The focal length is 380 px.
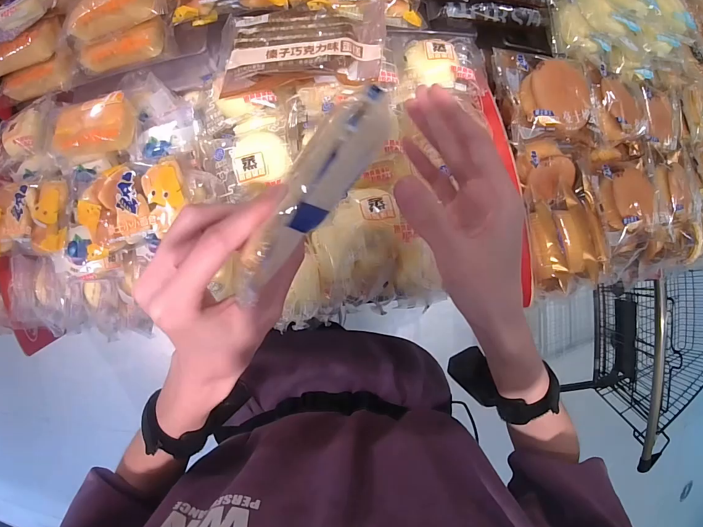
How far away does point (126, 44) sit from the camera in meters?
0.28

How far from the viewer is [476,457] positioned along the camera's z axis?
259 mm

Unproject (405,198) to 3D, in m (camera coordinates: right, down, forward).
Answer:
(0.028, -0.034, 0.194)

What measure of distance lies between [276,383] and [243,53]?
0.36 metres

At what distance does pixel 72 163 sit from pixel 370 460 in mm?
397

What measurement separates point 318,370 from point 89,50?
43.4 centimetres

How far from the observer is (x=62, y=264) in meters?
0.29

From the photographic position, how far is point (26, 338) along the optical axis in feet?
1.08

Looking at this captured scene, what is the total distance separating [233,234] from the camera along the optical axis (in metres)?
0.17

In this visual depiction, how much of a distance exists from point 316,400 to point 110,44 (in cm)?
43.2

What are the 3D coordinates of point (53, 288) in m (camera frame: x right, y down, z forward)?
(-0.325, 0.028, 0.324)

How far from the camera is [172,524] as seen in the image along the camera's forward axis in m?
0.19

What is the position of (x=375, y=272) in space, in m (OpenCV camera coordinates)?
(0.023, 0.008, 0.358)

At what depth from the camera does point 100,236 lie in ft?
0.99

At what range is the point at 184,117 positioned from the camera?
346 mm

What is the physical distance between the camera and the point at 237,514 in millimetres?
196
